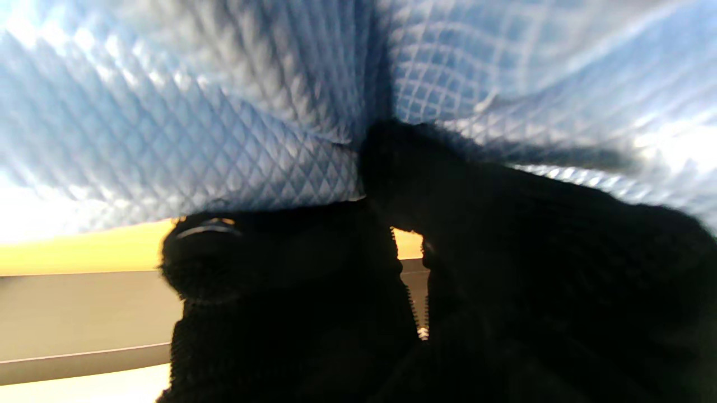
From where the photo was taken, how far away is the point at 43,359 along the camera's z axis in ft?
1.314

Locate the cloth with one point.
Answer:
[185, 140]

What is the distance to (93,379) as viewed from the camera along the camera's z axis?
397 mm

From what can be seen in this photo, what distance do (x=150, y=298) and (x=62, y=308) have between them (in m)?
0.113

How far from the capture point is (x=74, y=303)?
42.9cm

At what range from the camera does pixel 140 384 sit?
1.328 feet

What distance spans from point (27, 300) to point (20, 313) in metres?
0.018

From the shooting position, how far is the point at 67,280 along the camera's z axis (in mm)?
433

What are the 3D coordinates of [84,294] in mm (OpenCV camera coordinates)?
(-399, 136, 434)

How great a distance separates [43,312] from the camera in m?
0.420

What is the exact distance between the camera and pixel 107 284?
0.442m

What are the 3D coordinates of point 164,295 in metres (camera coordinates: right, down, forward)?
(-0.296, 0.144, 0.457)

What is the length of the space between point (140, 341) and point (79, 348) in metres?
0.074

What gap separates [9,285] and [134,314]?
0.573 feet

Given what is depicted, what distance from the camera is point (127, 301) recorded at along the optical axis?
0.443 metres
